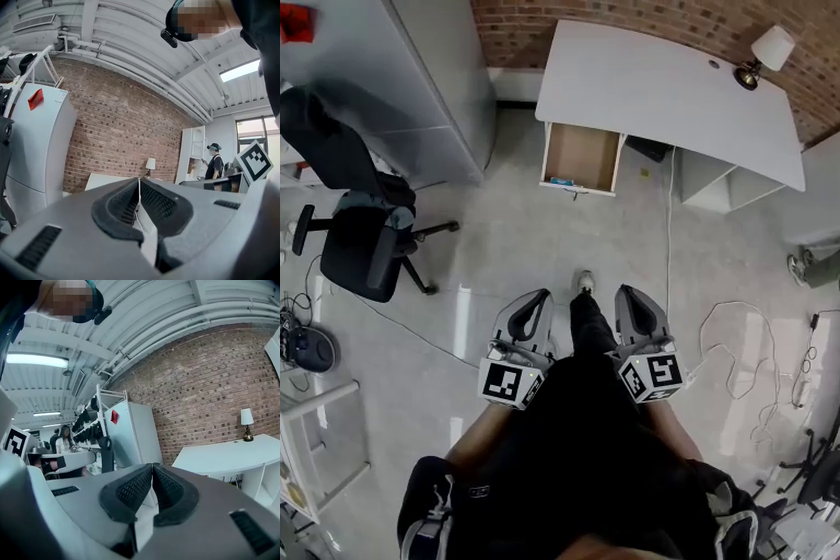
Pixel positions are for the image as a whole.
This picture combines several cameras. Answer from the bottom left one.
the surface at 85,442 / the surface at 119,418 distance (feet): 5.4
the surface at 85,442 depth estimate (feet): 6.5
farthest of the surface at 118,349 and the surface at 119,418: surface at 118,349
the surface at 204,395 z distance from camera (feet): 2.9
